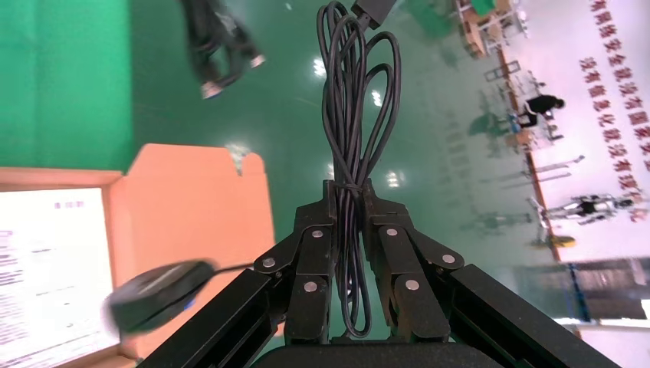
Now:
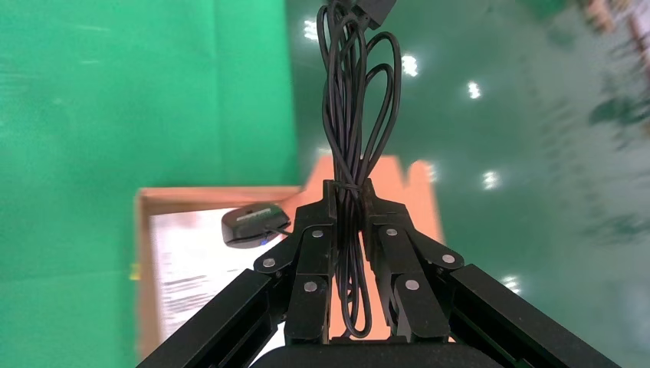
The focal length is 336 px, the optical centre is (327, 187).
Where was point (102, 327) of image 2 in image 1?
out of view
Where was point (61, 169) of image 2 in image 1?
out of view
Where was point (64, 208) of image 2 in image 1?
out of view
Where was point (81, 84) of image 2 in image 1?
out of view
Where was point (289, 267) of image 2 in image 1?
on the gripper
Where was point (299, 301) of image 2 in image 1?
on the gripper
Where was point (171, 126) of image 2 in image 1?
out of view
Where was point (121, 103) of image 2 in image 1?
out of view
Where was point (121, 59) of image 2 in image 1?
out of view
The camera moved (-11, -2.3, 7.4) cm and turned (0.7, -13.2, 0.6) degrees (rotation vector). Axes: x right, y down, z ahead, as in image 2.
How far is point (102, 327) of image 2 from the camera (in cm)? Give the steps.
In image 1: out of view, so can't triangulate
Depth by eye ≈ 31.7 cm
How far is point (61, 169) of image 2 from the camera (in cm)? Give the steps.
In image 1: out of view, so can't triangulate
Depth by eye ≈ 32.9 cm
